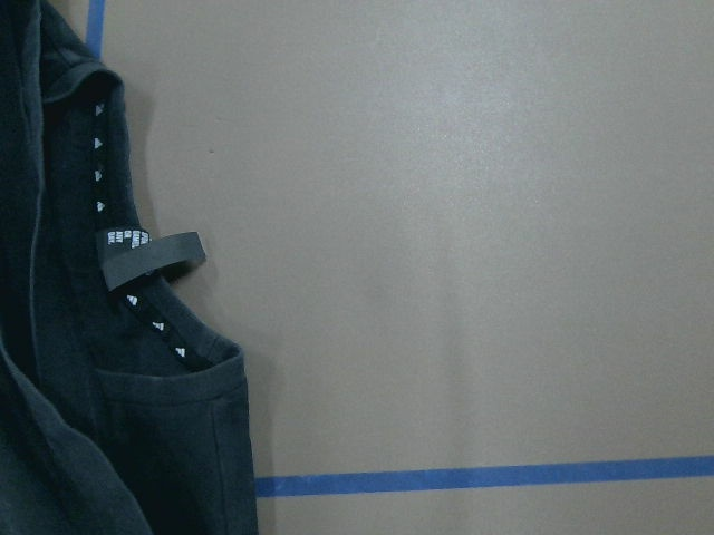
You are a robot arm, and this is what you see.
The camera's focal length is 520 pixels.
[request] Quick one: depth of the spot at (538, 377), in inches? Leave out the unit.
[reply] 10.8
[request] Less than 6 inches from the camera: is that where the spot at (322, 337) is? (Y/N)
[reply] N
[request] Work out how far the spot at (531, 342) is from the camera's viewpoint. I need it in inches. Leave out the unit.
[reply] 11.0
